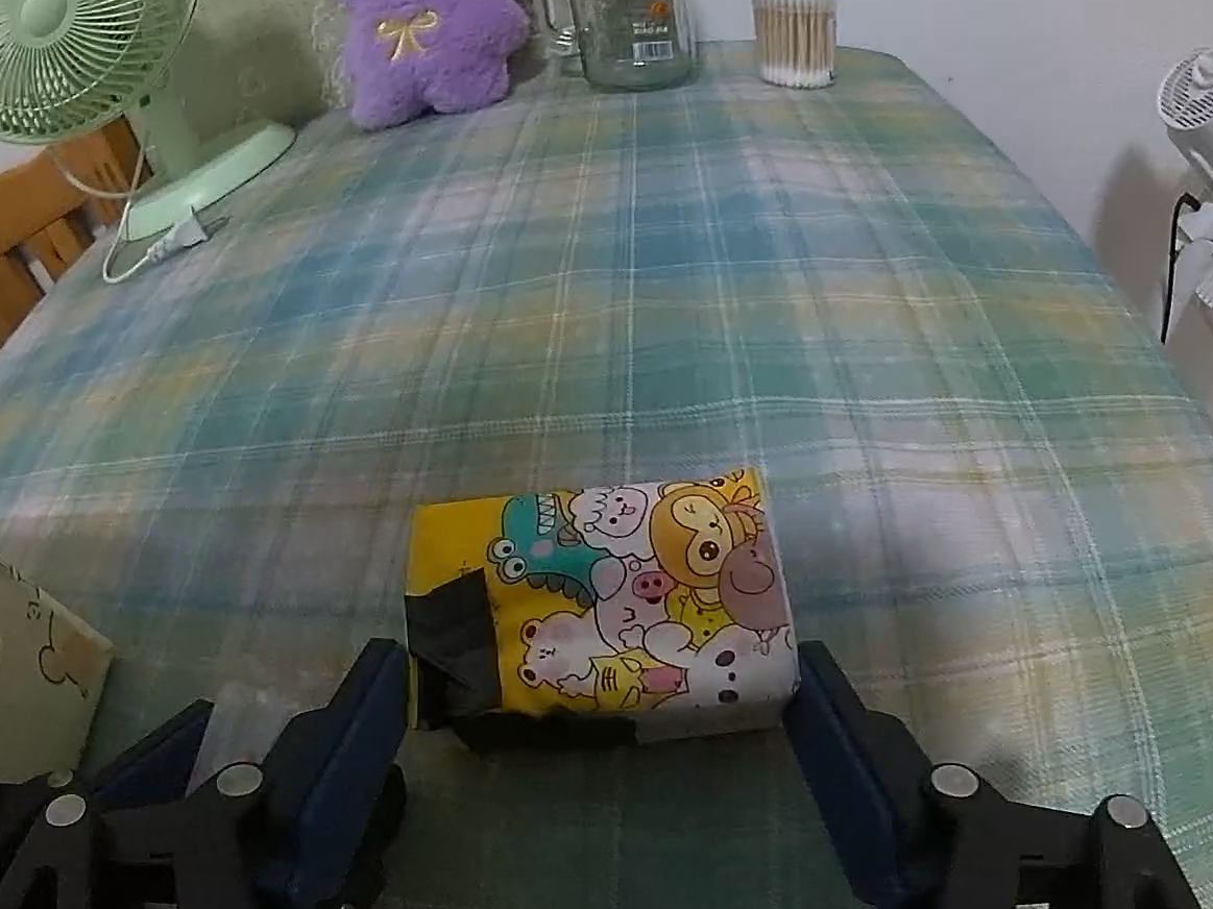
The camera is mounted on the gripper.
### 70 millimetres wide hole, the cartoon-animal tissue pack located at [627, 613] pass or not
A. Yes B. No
A. Yes

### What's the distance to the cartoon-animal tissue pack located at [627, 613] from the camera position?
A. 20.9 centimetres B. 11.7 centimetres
B. 11.7 centimetres

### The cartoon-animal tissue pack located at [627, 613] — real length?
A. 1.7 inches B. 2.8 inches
B. 2.8 inches

